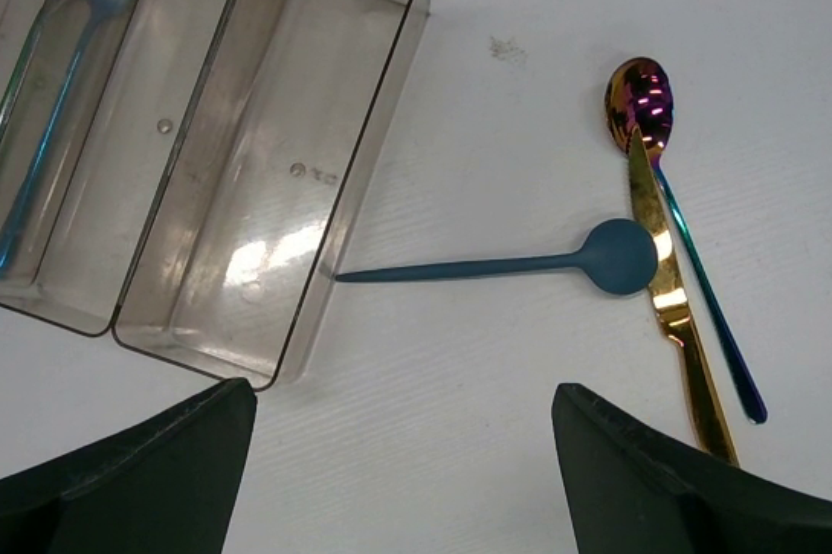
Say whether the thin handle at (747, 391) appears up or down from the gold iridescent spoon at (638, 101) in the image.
down
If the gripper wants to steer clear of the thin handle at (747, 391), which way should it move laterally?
left
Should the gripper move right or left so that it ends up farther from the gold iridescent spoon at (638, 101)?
left
